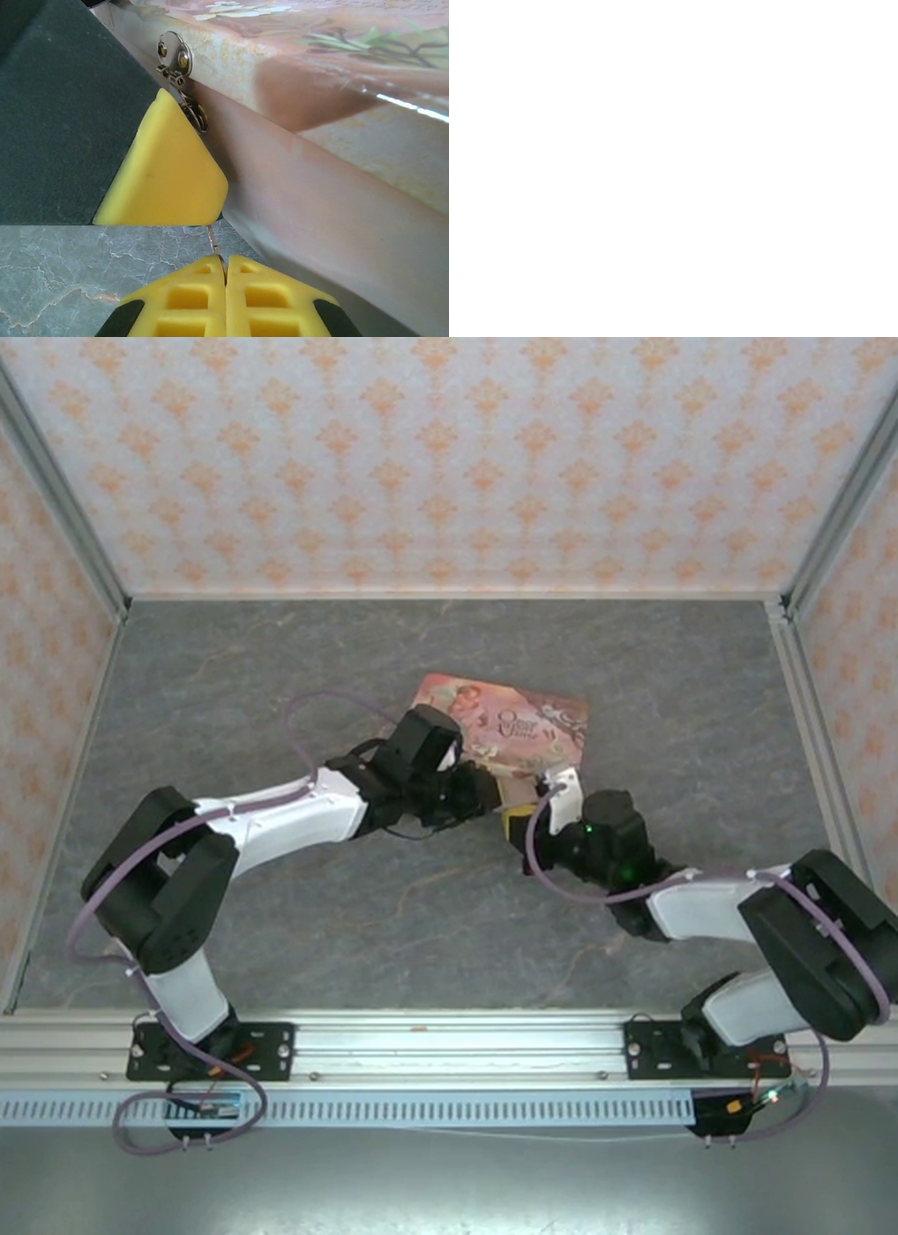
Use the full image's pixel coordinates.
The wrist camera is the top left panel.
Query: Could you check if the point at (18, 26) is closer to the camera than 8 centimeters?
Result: Yes
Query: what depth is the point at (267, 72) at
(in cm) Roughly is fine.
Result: 6 centimeters
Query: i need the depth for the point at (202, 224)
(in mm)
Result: 86 millimeters
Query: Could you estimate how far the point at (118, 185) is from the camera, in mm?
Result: 63 millimeters
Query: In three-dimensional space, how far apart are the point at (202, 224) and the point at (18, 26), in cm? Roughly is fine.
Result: 7 centimeters
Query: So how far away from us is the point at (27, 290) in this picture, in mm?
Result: 218 millimeters
